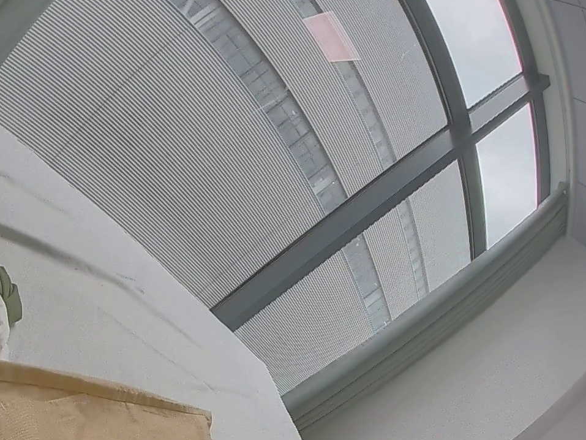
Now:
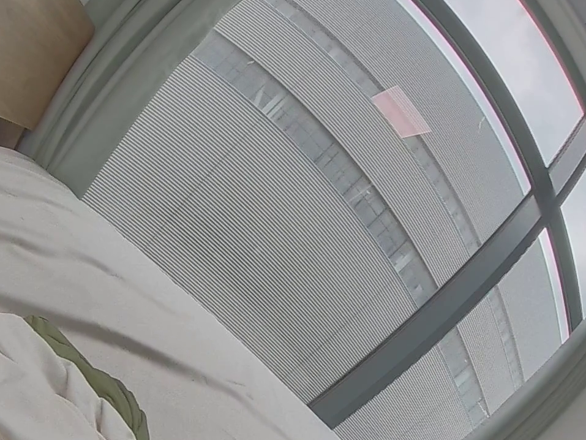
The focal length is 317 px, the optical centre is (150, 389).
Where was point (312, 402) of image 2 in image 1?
[216, 305]
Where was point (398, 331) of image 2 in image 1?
[299, 240]
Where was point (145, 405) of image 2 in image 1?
[20, 281]
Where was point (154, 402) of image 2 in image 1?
[33, 283]
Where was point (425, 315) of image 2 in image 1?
[326, 226]
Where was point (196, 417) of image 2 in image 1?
[77, 299]
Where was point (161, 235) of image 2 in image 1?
[60, 139]
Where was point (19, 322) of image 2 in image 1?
out of view
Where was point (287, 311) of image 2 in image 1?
[189, 216]
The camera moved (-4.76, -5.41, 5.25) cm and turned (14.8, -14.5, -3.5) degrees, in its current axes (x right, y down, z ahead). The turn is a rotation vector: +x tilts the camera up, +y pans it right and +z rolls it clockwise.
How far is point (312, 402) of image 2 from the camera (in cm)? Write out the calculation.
Match in image 1: (216, 305)
Lens distortion: too large to triangulate
Estimated depth ≈ 139.0 cm
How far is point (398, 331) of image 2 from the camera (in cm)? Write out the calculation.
Match in image 1: (299, 240)
Lens distortion: too large to triangulate
Estimated depth ≈ 116.1 cm
